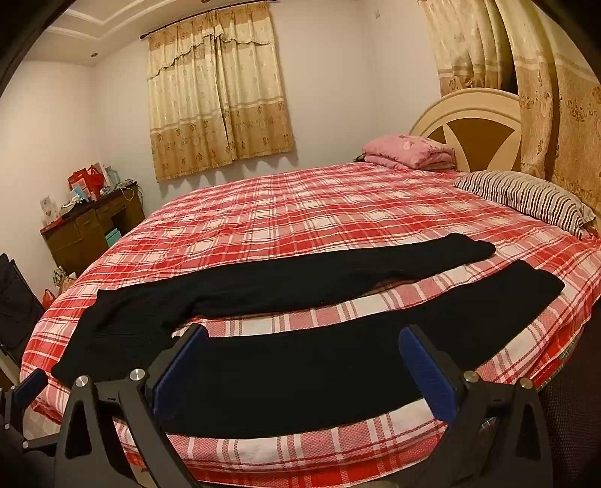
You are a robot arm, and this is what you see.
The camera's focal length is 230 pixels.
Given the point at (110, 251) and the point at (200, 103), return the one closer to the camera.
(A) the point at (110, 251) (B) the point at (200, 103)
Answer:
A
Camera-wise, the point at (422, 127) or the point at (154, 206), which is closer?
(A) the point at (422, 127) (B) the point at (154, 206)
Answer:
A
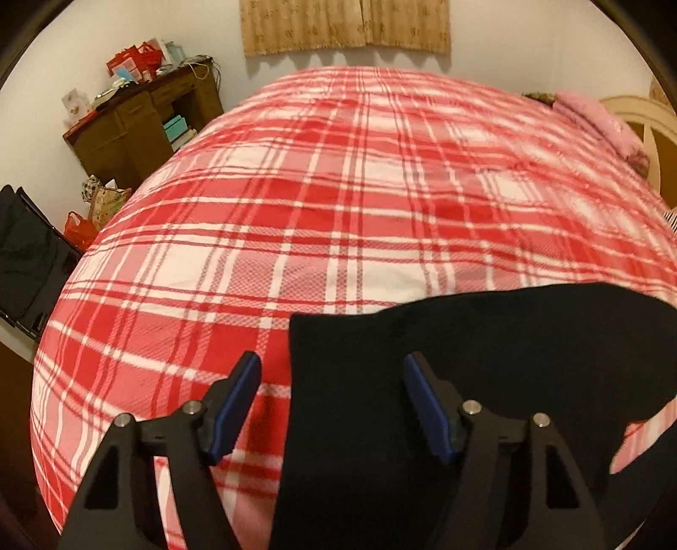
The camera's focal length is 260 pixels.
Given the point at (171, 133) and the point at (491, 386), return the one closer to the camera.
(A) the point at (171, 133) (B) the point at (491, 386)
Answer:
B
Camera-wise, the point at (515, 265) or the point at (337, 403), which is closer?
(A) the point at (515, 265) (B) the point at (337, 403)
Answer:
B
